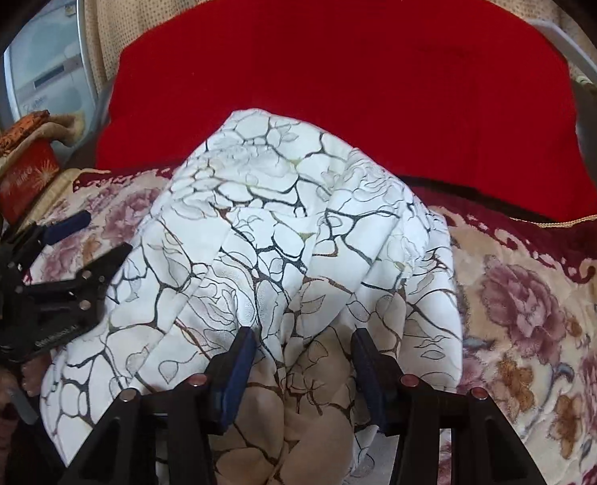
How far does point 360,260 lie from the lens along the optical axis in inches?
5.02

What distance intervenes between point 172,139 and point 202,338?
21.77 inches

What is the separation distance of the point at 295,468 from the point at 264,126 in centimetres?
22.5

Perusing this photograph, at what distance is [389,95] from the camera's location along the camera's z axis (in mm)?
341

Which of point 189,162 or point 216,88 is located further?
point 216,88

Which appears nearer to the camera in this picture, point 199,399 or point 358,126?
point 199,399

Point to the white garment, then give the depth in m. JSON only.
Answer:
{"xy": [296, 243], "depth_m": 0.141}

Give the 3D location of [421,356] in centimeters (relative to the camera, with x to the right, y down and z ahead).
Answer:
(6.6, 5.9, 10.9)

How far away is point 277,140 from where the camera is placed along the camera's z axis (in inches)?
7.08

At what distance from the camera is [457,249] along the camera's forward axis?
22.7 cm

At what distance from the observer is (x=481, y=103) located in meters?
0.283

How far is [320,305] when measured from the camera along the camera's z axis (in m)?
0.117

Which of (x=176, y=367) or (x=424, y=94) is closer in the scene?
(x=176, y=367)

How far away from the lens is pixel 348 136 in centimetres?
37.5

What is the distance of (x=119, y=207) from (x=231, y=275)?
1.167 feet

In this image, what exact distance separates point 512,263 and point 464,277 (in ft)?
0.307

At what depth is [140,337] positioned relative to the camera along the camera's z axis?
92 millimetres

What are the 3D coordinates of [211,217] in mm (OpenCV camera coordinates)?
(-52, -16, 142)
